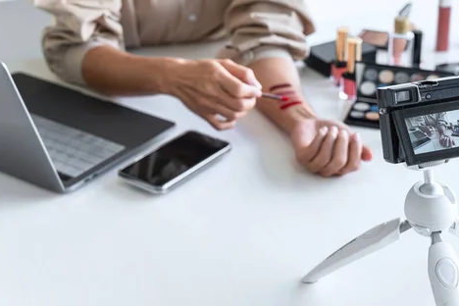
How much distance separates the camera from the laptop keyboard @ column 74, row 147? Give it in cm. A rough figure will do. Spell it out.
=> One hundred forty-eight centimetres
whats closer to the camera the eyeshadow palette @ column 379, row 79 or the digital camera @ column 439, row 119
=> The digital camera
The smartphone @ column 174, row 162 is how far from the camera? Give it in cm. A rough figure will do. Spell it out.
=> One hundred forty-four centimetres
